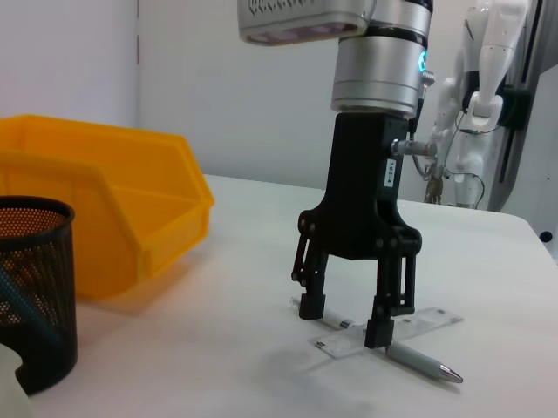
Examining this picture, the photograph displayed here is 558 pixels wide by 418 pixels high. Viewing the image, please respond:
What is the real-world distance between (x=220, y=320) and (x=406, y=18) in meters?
0.259

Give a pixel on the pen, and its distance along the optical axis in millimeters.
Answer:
[419, 364], 373 millimeters

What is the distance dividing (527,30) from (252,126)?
1.367 meters

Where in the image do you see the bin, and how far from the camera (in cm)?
[105,209], 39.6 cm

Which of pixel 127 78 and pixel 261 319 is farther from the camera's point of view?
pixel 127 78

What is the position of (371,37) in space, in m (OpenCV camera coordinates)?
(0.056, -0.098, 0.303)

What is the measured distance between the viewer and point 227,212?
0.680 m

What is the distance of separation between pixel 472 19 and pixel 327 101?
1.309 m

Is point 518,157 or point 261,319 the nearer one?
point 261,319

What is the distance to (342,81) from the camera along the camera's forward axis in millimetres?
316

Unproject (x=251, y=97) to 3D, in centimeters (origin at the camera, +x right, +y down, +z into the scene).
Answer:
(-3.3, -17.9, 83.7)

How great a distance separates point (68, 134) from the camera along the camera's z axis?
541 millimetres

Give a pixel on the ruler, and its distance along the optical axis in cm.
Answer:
[411,326], 43.6 cm

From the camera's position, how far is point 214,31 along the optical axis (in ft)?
2.688

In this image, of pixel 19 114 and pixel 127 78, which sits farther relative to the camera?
pixel 127 78

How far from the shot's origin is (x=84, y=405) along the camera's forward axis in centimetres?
32.0

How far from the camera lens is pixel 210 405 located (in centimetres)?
32.7

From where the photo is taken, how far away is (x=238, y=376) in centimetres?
35.6

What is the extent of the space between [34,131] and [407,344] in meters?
0.419

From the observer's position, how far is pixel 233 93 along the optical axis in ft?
2.759
